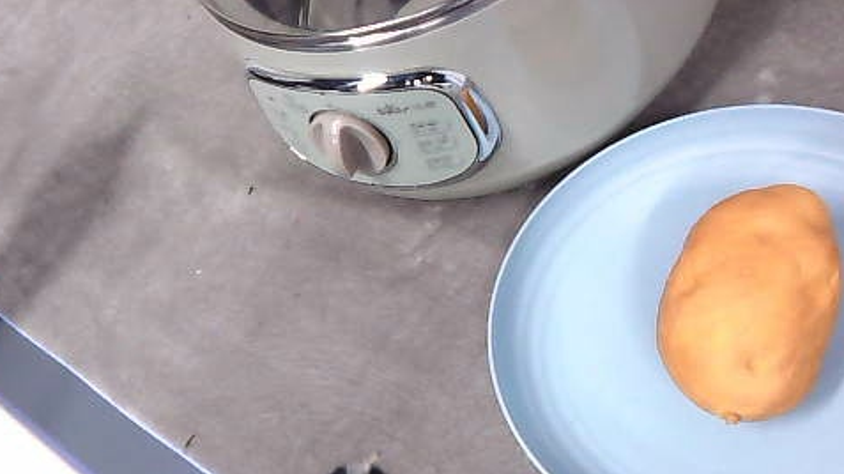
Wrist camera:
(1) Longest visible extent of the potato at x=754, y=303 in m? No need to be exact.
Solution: 0.09 m
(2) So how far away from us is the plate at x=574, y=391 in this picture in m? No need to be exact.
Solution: 0.36 m
